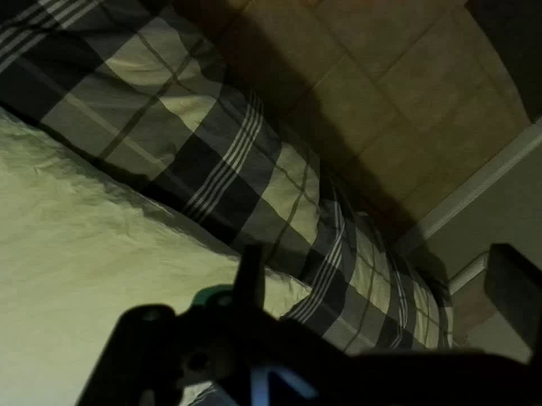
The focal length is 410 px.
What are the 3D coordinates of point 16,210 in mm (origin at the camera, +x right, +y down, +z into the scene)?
(-299, 9, 512)

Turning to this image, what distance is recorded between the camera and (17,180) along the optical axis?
0.501 metres

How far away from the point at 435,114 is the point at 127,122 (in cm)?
109.8

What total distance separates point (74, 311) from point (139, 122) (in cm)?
26.7

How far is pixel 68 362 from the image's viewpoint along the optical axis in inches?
23.64

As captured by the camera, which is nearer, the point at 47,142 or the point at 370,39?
the point at 47,142

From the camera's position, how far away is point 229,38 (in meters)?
1.103

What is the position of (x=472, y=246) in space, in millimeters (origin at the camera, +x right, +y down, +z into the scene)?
(731, 157, 1452)

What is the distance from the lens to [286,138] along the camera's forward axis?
793 mm

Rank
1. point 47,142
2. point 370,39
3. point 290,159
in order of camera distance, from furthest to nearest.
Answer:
point 370,39, point 290,159, point 47,142

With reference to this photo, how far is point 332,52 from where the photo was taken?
117.2 centimetres

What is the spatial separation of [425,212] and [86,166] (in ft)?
4.456

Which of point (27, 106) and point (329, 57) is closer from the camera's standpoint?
point (27, 106)

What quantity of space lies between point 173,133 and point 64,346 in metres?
0.329

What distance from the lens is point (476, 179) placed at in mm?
1522

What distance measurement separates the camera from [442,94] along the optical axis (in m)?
1.312

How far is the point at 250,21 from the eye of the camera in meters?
1.090

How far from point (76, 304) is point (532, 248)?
132.3cm

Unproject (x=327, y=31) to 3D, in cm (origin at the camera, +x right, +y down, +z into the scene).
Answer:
(15.8, -47.5, 113.8)

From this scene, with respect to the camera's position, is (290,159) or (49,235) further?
(290,159)

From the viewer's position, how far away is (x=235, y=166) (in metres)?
0.650

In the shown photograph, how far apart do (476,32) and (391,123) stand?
361 mm

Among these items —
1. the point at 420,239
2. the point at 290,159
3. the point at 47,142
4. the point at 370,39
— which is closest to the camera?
the point at 47,142
